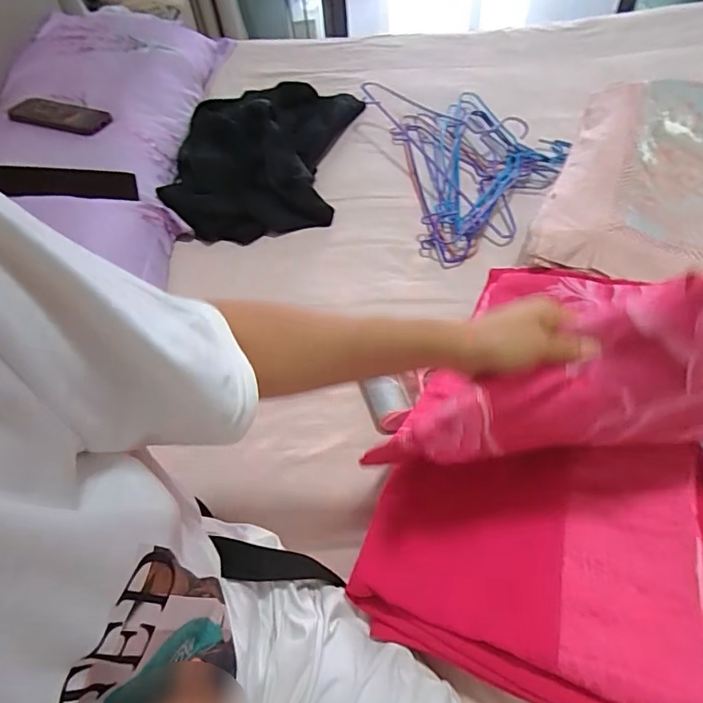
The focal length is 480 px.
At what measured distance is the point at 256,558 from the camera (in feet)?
1.380

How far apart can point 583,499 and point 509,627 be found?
138mm

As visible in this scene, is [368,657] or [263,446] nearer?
[368,657]

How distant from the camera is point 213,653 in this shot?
0.299 metres

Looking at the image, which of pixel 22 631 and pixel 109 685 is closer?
pixel 22 631

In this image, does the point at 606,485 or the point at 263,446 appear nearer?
the point at 606,485

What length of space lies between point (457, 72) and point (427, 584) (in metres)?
1.018

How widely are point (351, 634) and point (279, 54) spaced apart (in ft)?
3.826

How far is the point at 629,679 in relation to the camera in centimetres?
37.3

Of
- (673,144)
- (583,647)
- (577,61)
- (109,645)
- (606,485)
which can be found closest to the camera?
(109,645)

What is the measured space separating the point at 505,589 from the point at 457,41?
1134mm

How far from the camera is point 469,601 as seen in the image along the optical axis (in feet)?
1.387

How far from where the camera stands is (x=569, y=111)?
93.8cm

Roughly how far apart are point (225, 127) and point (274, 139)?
9.9 centimetres

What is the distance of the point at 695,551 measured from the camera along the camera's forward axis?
440mm

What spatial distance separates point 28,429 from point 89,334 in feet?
0.178

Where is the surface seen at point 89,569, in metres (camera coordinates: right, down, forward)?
(-0.113, 0.094, 0.209)

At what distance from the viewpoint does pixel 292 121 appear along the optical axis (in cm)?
91.0

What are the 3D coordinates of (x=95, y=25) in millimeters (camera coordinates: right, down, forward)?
(-549, -698, 1037)

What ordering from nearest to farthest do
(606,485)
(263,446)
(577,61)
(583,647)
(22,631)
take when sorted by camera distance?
(22,631) → (583,647) → (606,485) → (263,446) → (577,61)

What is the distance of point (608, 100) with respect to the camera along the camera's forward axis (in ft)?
2.466

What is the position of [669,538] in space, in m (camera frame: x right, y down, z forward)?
(0.290, 0.170, 0.442)

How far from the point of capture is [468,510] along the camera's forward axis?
1.536ft
